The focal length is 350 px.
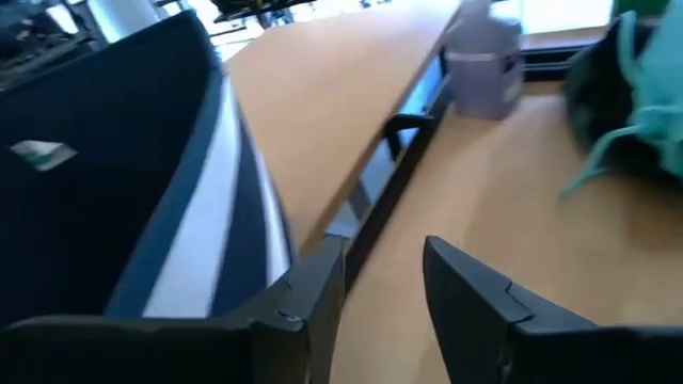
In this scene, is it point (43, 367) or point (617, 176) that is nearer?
point (43, 367)

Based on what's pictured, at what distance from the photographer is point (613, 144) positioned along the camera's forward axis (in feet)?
1.237

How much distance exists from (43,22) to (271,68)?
227.8 centimetres

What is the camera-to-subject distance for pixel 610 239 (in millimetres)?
336

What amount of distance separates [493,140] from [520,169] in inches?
2.81

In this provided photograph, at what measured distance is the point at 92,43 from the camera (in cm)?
236.0

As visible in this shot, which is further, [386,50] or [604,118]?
[386,50]

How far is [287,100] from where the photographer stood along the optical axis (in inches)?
29.84

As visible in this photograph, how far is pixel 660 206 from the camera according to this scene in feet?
1.132

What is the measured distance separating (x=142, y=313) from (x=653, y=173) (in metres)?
0.458

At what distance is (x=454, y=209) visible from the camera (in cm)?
42.6

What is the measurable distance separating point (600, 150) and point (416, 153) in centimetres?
22.3

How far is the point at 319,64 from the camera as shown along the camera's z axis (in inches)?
33.43

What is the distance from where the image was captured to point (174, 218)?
0.131 m

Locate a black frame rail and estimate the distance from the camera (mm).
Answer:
[401,178], 485 mm

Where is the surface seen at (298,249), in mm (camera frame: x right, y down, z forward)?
(-58, 67, 434)

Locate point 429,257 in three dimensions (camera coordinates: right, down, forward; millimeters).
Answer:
(25, 18, 100)

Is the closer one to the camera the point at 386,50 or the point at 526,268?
the point at 526,268
